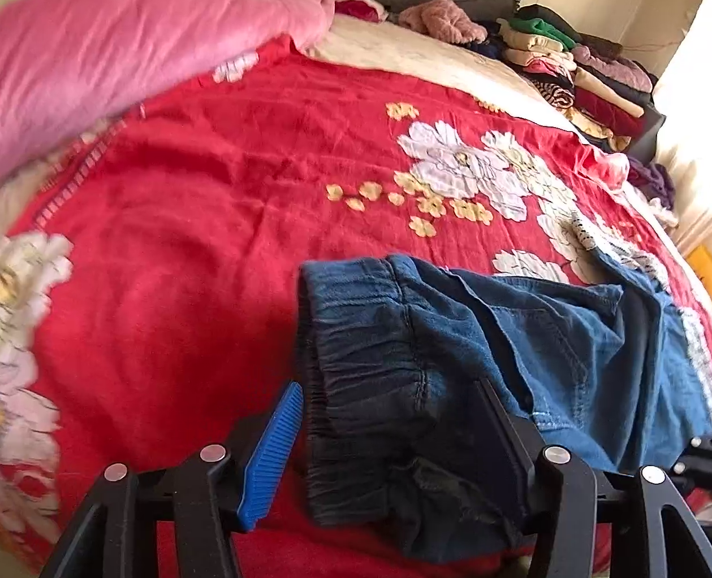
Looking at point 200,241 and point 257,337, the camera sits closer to point 257,337.
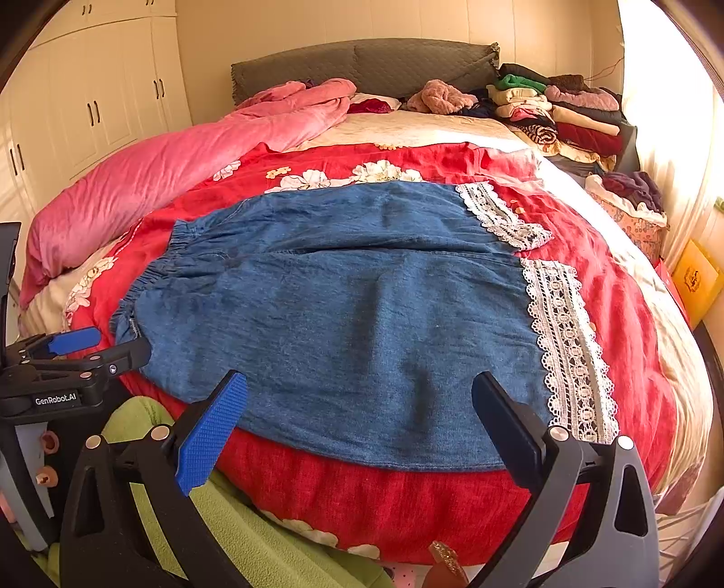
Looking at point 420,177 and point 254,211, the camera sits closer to point 254,211.
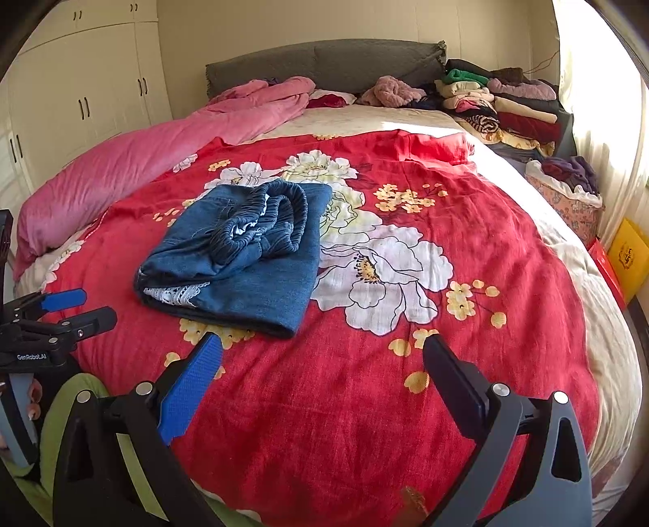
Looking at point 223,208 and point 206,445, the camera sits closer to point 206,445.
